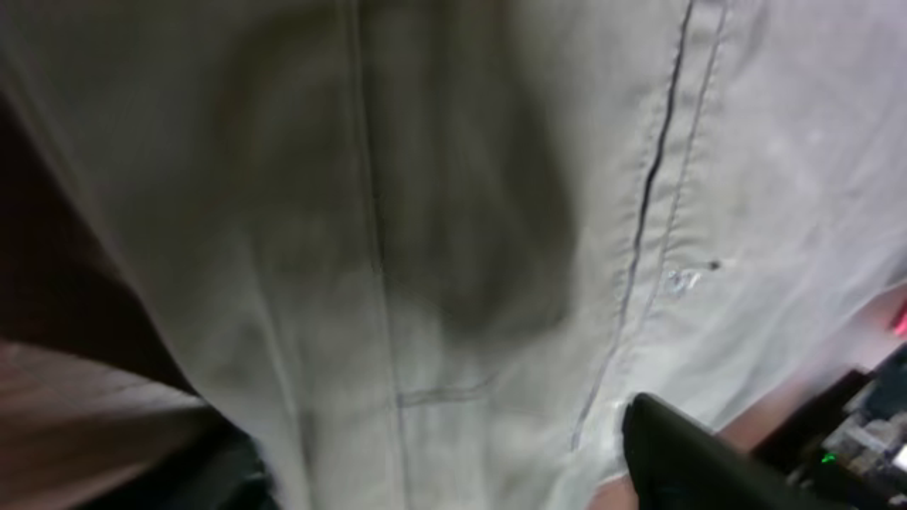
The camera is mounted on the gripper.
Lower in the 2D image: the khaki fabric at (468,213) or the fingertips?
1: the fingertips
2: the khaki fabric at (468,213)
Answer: 1
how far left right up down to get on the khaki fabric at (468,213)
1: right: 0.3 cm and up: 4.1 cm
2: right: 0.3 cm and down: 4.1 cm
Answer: 1
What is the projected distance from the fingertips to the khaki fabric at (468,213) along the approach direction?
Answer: 1.1 cm
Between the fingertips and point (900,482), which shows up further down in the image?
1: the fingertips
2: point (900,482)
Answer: 2
